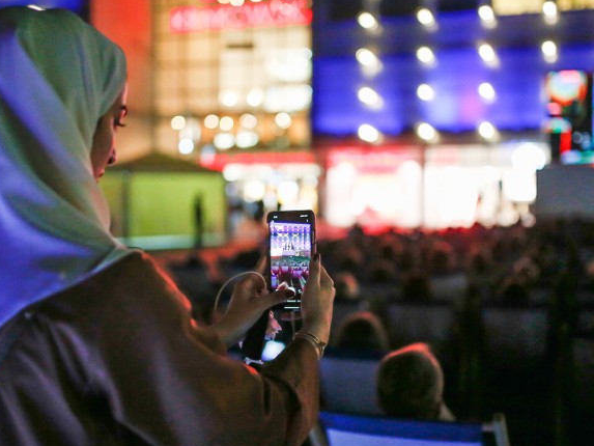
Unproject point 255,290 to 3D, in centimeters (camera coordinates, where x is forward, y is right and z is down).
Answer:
(189, -10, 16)

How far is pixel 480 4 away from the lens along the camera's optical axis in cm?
3446

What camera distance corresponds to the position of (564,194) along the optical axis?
27865 millimetres

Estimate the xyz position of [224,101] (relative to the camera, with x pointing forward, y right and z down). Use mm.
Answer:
(42277, -3913, -6563)

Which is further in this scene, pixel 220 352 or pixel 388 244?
pixel 388 244

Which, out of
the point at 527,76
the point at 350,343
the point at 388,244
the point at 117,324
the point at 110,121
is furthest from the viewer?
the point at 527,76

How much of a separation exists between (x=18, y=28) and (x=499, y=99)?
34.7 metres

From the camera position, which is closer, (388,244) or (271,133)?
(388,244)

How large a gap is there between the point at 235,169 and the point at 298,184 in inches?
145

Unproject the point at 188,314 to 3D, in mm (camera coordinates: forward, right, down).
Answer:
(1332, -186, 157)

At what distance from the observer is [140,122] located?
41064 millimetres

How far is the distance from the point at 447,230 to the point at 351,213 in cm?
1536

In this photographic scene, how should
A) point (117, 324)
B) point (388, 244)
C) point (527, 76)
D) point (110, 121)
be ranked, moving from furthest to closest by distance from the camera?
point (527, 76) > point (388, 244) > point (110, 121) > point (117, 324)

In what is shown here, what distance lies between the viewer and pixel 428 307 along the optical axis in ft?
23.0

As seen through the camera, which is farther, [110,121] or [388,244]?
[388,244]

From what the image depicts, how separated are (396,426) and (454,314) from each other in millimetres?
4494

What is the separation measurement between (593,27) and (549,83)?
24.0 ft

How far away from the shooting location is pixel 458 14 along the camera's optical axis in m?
34.8

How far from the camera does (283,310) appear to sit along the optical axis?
72.4 inches

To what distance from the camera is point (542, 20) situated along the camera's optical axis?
110ft

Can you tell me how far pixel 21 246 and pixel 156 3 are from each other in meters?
44.3

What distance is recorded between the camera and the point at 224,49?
4234 cm

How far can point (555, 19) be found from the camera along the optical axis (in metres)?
33.5
